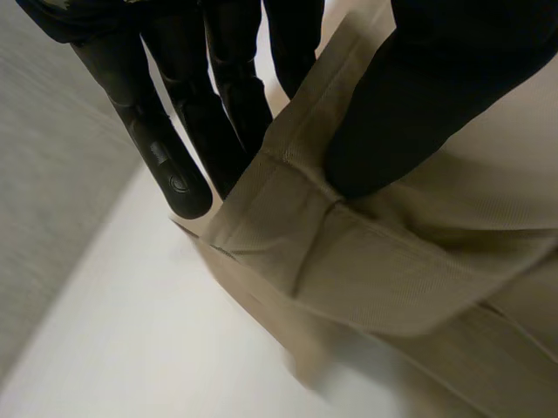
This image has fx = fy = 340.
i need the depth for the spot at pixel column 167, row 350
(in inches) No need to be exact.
Approximately 12 inches.
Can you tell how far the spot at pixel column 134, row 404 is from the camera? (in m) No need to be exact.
Approximately 0.31 metres.
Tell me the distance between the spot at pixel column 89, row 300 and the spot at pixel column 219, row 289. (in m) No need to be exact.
Approximately 0.32 metres.
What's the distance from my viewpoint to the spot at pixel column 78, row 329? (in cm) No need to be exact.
Approximately 49 centimetres.
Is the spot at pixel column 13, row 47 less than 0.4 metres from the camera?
Nope.
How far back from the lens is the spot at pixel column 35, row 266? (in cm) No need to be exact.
Approximately 61 centimetres.
